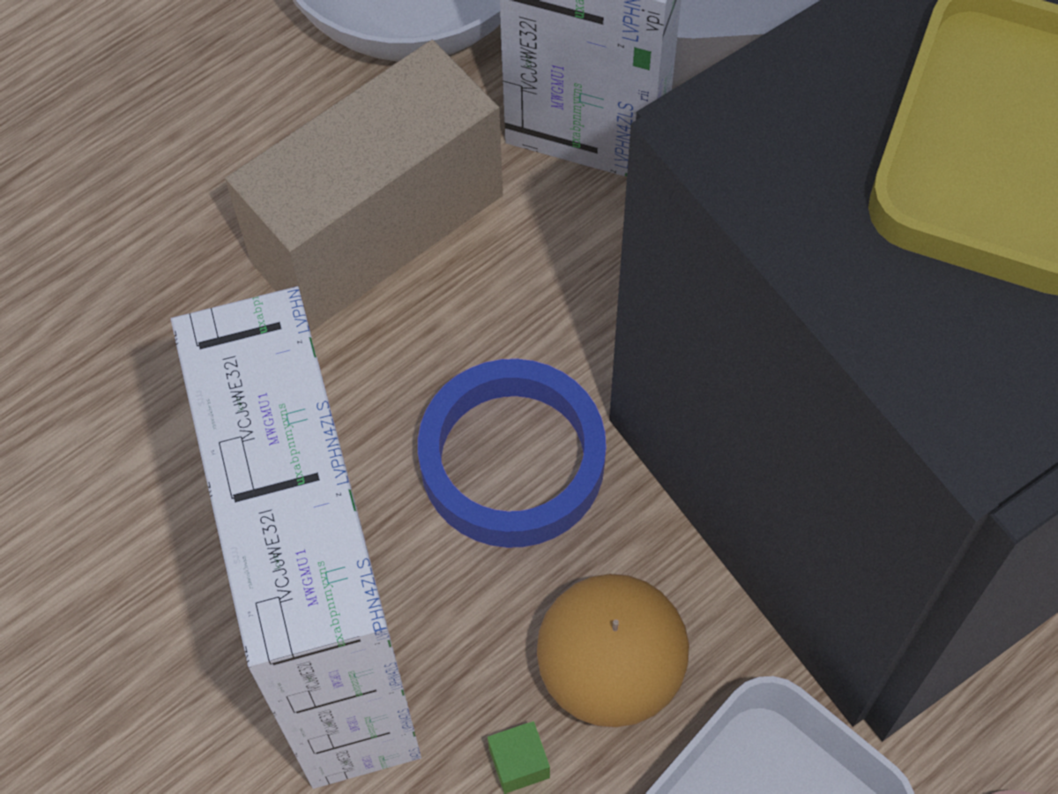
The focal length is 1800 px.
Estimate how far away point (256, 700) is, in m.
0.903
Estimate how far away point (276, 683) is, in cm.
72.1
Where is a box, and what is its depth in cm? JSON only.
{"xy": [294, 537], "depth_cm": 71.5}
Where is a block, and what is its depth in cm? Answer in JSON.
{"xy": [518, 757], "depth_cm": 86.5}
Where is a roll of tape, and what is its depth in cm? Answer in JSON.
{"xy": [511, 385], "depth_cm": 95.9}
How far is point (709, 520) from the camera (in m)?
0.910
